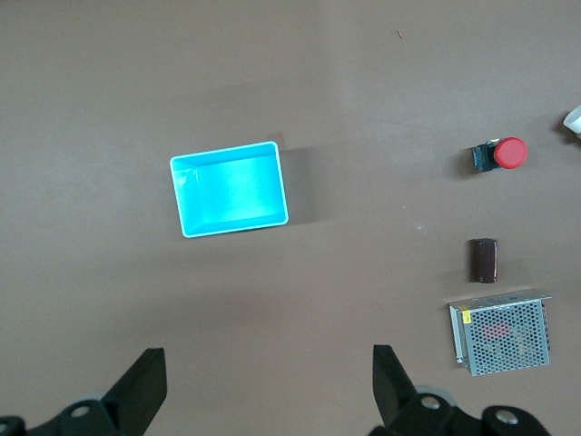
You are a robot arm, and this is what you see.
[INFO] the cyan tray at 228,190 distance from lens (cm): 53
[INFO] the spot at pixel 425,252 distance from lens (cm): 52
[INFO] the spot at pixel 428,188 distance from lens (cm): 51
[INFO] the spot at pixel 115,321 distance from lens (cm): 56
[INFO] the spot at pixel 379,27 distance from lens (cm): 49
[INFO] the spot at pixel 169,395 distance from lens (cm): 57
